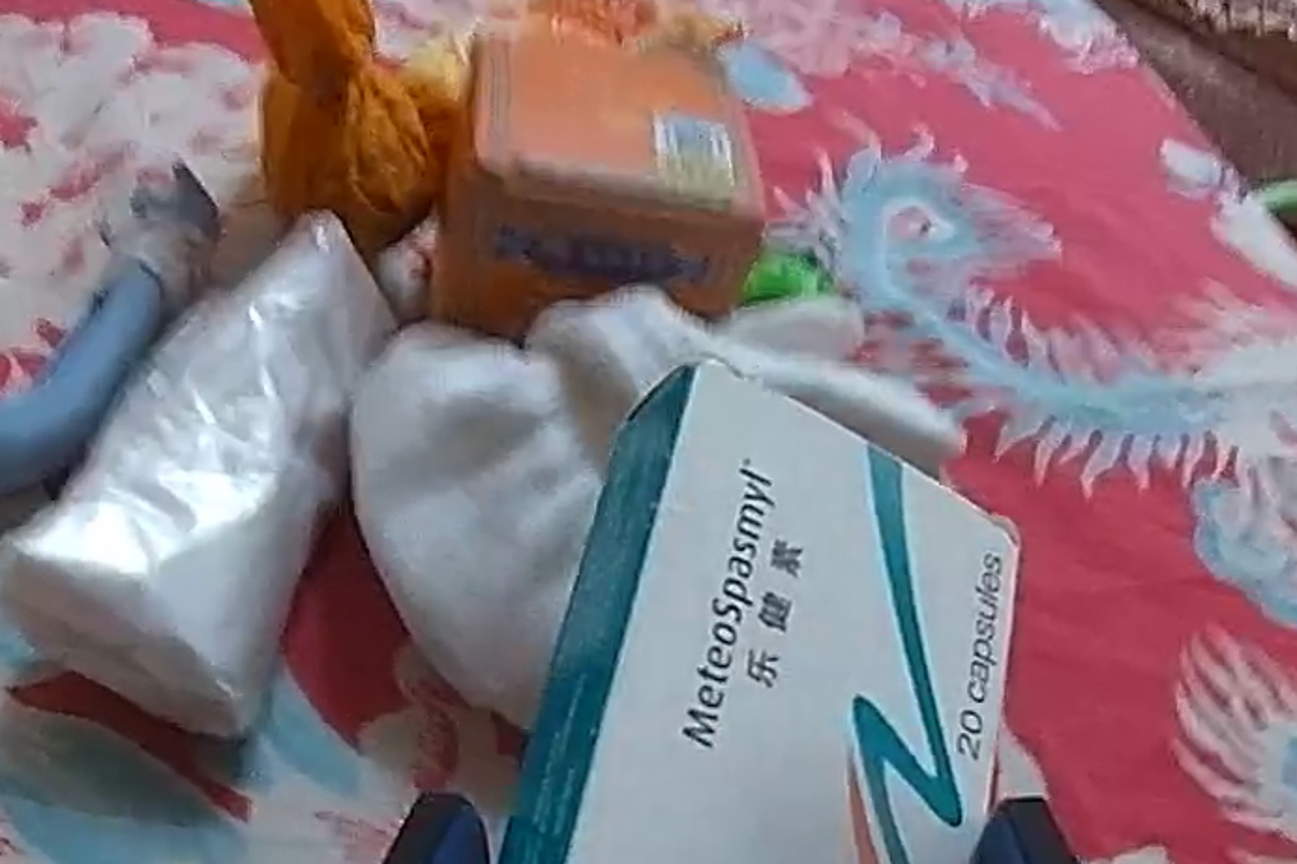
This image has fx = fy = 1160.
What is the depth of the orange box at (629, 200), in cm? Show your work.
Physical size ≈ 4.5 cm
Edges: (450, 172), (761, 221)
Size in the image = √((761 - 450)² + (221 - 172)²) = 315 px
Depth = focal length × physical size / size in the image = 1160 × 4.5 / 315 = 16.6 cm
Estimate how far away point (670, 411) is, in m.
0.12
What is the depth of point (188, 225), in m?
0.17
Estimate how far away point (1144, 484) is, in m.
0.23
